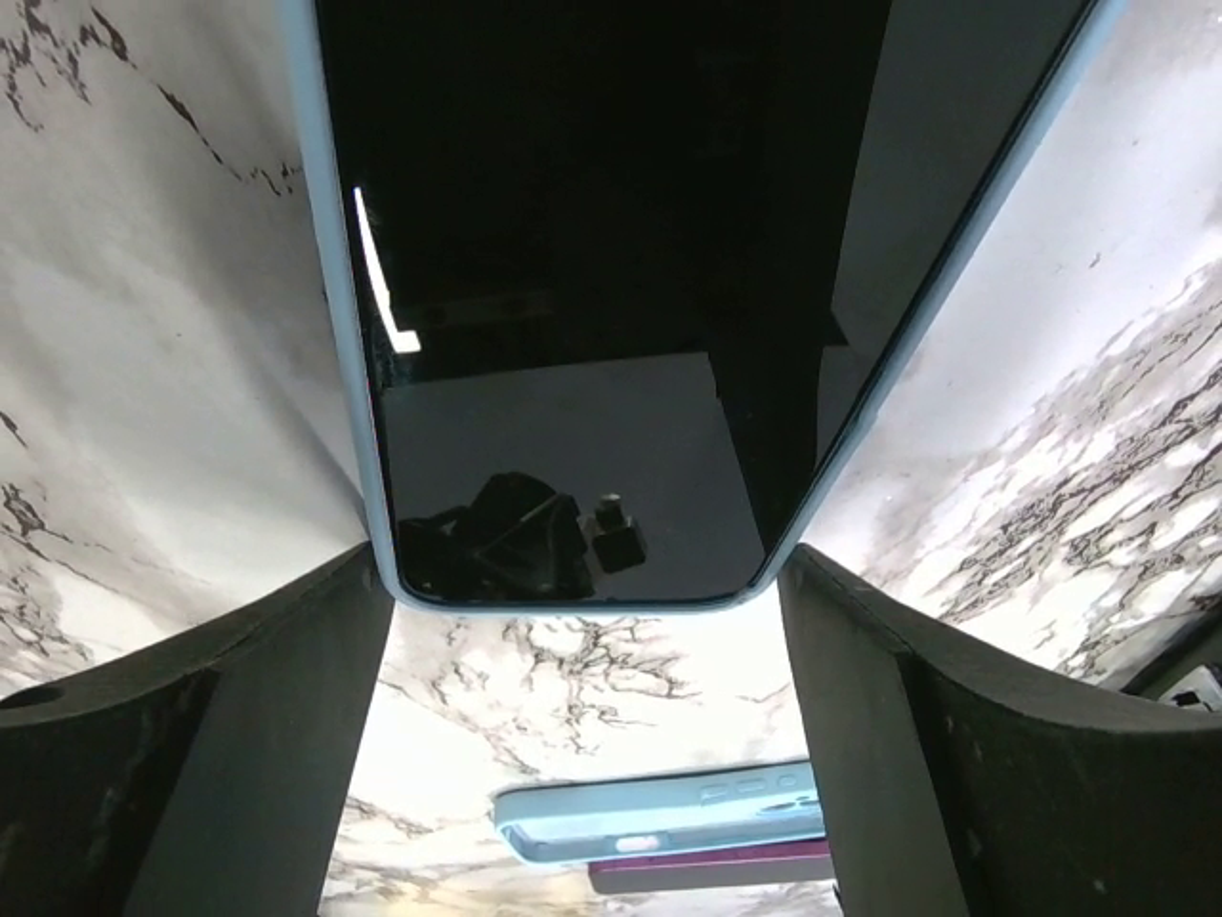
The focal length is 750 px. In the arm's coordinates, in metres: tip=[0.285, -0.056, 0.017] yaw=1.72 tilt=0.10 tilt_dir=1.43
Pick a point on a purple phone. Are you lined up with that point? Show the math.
Purple phone: at (804, 860)
Spot straight below the gripper: (584, 561)
Error right in the image ≈ 0.107 m
Error up in the image ≈ -0.315 m
Image right, in the arm's axes = (cos(yaw), sin(yaw)) = (cos(1.72), sin(1.72)) = (-0.149, 0.989)
Image up, in the arm's axes = (-sin(yaw), cos(yaw)) = (-0.989, -0.149)
Move = error right * image right + error up * image up = 0.107 * (-0.149, 0.989) + (-0.315) * (-0.989, -0.149) = (0.296, 0.153) m
New position = tip + move = (0.285, -0.056) + (0.296, 0.153) = (0.581, 0.097) m
Distance to move = sqrt(0.296^2 + 0.153^2) = 0.333 m
Lined up (within 0.02 m)? 0.333 >= 0.02, so no
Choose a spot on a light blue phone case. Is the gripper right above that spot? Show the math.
Light blue phone case: at (329, 182)
Spot straight below the gripper: (584, 561)
Error right in the image ≈ -0.023 m
Error up in the image ≈ 0.086 m
Image right, in the arm's axes = (cos(yaw), sin(yaw)) = (cos(1.72), sin(1.72)) = (-0.149, 0.989)
Image up, in the arm's axes = (-sin(yaw), cos(yaw)) = (-0.989, -0.149)
Move = error right * image right + error up * image up = -0.023 * (-0.149, 0.989) + 0.086 * (-0.989, -0.149) = (-0.082, -0.036) m
New position = tip + move = (0.285, -0.056) + (-0.082, -0.036) = (0.203, -0.092) m
Distance to move = sqrt((-0.082)^2 + (-0.036)^2) = 0.090 m
Lined up (within 0.02 m)? 0.090 >= 0.02, so no
